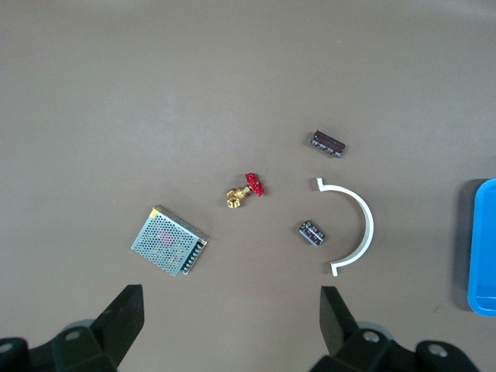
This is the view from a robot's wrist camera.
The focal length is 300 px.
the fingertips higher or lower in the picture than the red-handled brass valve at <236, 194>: lower
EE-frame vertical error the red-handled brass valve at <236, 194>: up: 1.5 cm
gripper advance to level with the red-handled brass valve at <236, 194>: 42.8 cm
